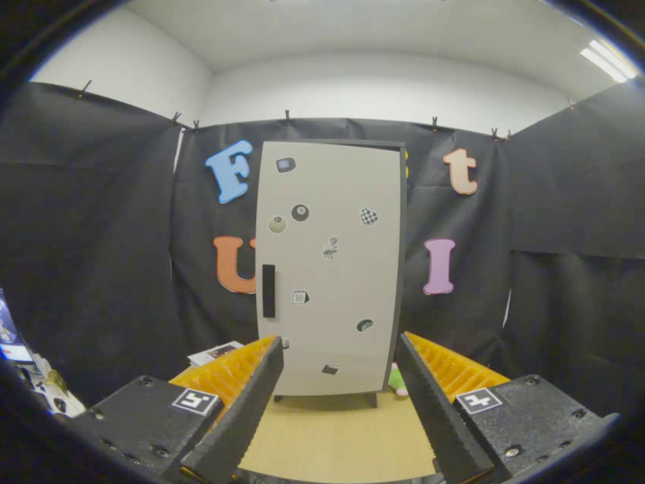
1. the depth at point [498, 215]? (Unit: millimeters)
around 1003 mm
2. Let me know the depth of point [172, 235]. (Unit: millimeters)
around 1095 mm
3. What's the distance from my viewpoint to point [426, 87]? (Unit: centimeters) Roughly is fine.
around 111 cm
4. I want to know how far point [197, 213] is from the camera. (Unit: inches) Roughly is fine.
around 44 in
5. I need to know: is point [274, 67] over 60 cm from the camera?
yes
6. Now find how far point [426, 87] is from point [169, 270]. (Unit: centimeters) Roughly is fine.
around 186 cm
